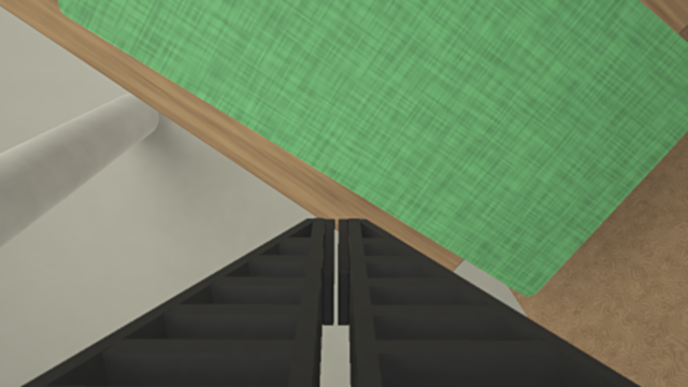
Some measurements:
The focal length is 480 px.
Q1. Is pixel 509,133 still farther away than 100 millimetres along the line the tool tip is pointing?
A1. yes

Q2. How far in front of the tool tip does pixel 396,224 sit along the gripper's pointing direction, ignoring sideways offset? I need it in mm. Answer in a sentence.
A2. Pixel 396,224 is 283 millimetres ahead.

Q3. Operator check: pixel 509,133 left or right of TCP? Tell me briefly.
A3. Confirmed: right.

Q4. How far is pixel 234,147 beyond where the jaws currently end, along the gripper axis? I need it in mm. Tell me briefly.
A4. Around 279 millimetres to go.

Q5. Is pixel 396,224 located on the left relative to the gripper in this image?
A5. no

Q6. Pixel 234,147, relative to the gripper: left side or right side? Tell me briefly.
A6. My answer: left.

